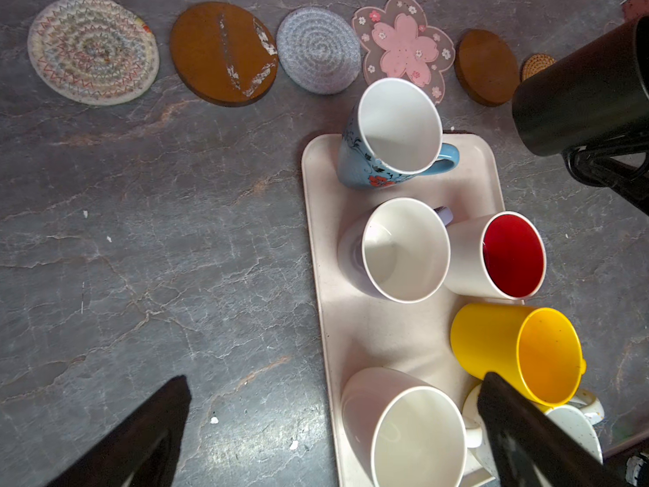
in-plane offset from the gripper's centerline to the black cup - 22cm right; 7cm up
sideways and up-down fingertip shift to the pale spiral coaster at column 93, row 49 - 23cm left; 10cm up
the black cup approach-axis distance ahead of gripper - 20cm
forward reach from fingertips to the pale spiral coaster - 26cm
